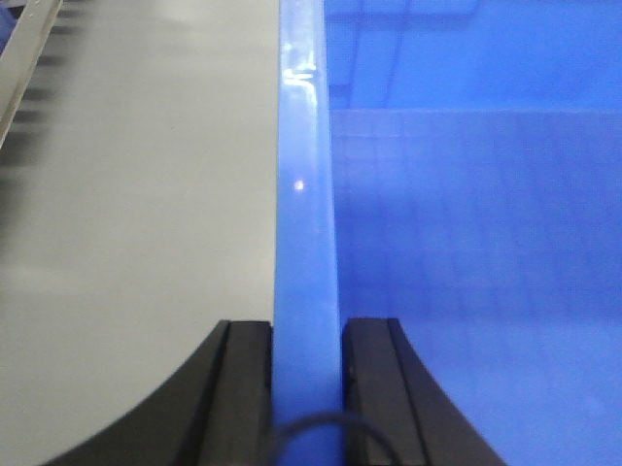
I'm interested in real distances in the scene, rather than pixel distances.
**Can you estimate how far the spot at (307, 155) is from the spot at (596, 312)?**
24.7cm

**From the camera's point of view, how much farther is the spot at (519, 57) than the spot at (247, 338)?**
21.7cm

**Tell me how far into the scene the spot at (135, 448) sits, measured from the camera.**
6.7cm

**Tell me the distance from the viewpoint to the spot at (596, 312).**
27.9cm

